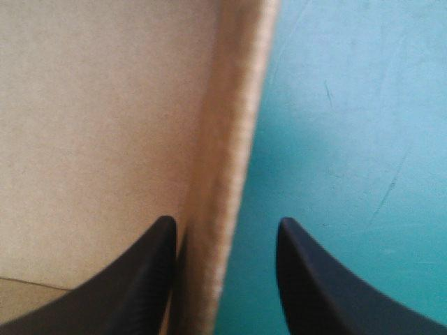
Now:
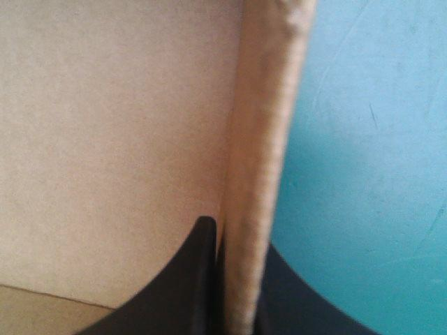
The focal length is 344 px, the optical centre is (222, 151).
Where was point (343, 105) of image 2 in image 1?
[300, 82]
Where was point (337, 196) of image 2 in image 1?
[295, 173]
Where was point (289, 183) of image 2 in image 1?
[248, 162]
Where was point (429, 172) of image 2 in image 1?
[381, 148]
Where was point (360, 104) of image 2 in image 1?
[315, 81]
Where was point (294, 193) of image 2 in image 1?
[253, 172]
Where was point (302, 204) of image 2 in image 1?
[262, 182]
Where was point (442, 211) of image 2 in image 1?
[393, 184]
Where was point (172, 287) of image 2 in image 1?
on the gripper
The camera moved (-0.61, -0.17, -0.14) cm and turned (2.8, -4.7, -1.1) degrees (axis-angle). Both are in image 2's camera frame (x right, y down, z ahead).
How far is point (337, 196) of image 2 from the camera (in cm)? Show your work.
Match in image 1: (295, 173)
Lens distortion: small
Corrected for the turn = (295, 173) rotated by (-2.8, 4.7, 1.1) degrees = (325, 192)
Parallax in x = 325 − 337 = -12 px
Pixels from centre = 325 − 222 = 103 px
Depth = (focal length × move right − pixels from centre × move ahead) ÷ parallax = (344 × (-0.61) − 103 × (-0.14)) ÷ (-12) = (-209.84 − (-14.42)) ÷ (-12) = -195.42 ÷ (-12) = 16.3 cm
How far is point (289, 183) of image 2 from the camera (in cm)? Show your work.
Match in image 1: (248, 162)
Lens distortion: small
Corrected for the turn = (248, 162) rotated by (-2.8, 4.7, 1.1) degrees = (276, 180)
Parallax in x = 276 − 289 = -13 px
Pixels from centre = 276 − 222 = 54 px
Depth = (focal length × move right − pixels from centre × move ahead) ÷ parallax = (344 × (-0.61) − 54 × (-0.14)) ÷ (-13) = (-209.84 − (-7.56)) ÷ (-13) = -202.28 ÷ (-13) = 15.6 cm
